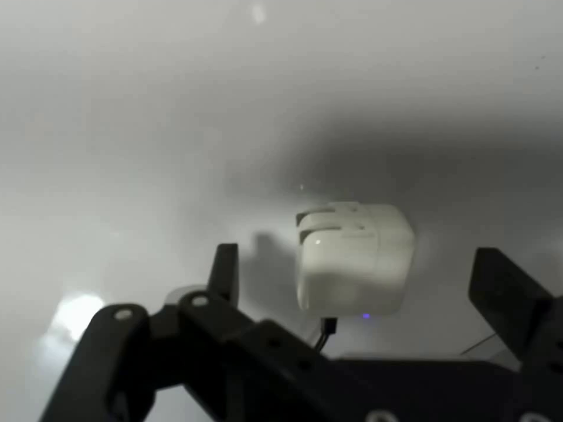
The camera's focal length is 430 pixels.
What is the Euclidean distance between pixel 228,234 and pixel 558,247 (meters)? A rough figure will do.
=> Roughly 0.17 m in a straight line.
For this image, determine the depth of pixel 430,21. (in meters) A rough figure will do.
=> 0.15 m or so.
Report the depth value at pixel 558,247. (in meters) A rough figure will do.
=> Around 0.22 m.
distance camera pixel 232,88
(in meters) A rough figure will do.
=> Depth: 0.16 m.
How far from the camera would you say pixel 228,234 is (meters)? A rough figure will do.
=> About 0.19 m.
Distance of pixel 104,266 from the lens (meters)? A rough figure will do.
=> Maybe 0.20 m.
